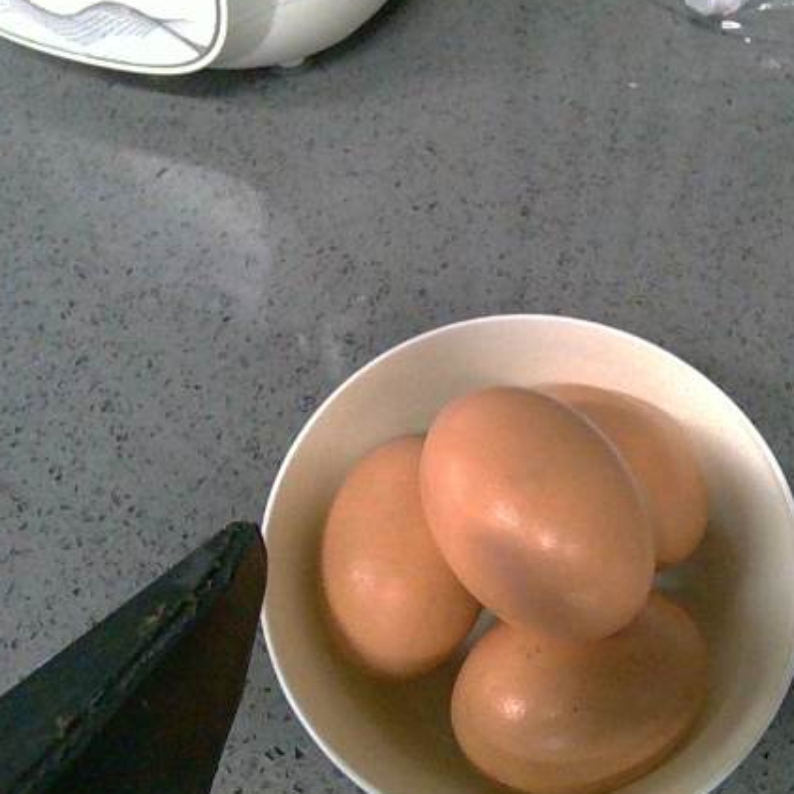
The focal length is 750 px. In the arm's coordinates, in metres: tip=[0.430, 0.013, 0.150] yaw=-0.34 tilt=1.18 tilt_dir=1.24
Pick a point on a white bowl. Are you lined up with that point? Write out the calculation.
White bowl: at (746, 584)
Spot straight below the gripper: (545, 674)
Gap right in the image ≈ 0.046 m
Gap up in the image ≈ 0.023 m
Image right, in the arm's axes = (cos(yaw), sin(yaw)) = (cos(-0.34), sin(-0.34)) = (0.943, -0.333)
Image up, in the arm's axes = (-sin(yaw), cos(yaw)) = (0.333, 0.943)
Move = gap right · image right + gap up · image up = 0.046 · (0.943, -0.333) + 0.023 · (0.333, 0.943) = (0.051, 0.006) m
New position = tip + move = (0.430, 0.013) + (0.051, 0.006) = (0.481, 0.019) m
Length of the move = √(0.051² + 0.006²) = 0.051 m
Lined up (within 0.02 m)? 0.051 ≥ 0.02, so no
